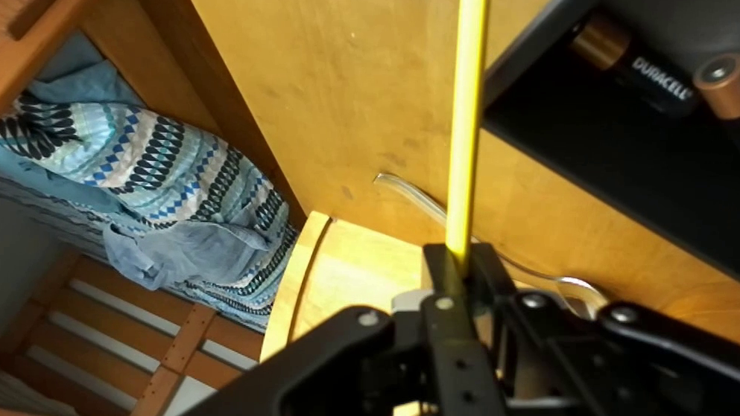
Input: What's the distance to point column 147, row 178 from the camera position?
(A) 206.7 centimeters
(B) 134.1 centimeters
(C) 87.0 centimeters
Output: B
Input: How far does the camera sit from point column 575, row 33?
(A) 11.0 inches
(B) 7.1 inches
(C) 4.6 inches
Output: B
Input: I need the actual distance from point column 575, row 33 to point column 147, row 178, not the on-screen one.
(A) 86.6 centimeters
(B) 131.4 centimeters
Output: B
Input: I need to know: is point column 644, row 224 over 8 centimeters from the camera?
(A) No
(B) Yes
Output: B
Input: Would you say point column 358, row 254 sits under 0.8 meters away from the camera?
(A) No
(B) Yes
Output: B
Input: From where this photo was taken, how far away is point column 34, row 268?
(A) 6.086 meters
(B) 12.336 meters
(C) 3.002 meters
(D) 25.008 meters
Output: C
